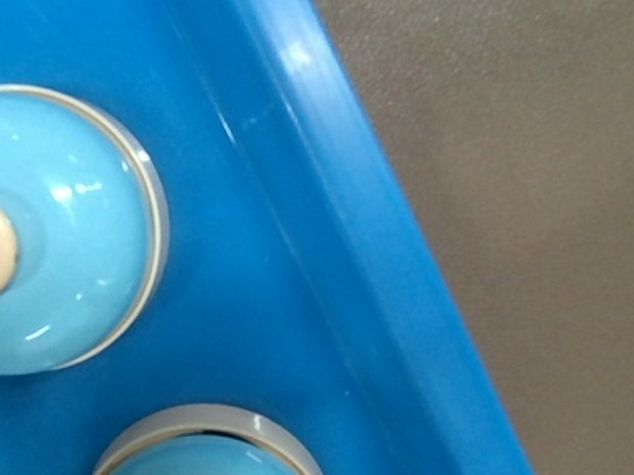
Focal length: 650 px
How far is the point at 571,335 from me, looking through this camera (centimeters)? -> 16.7
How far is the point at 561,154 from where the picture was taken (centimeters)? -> 16.3
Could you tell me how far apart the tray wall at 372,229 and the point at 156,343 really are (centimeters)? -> 6.4
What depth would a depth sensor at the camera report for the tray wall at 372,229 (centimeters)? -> 12.7
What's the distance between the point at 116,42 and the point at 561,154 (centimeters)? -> 10.7
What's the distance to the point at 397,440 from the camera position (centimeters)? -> 15.8
